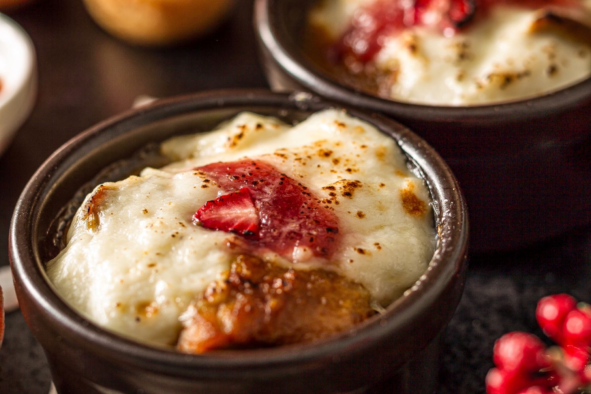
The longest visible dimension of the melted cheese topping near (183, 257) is 9.8 cm.
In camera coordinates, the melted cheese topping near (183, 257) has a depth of 25.2 cm.
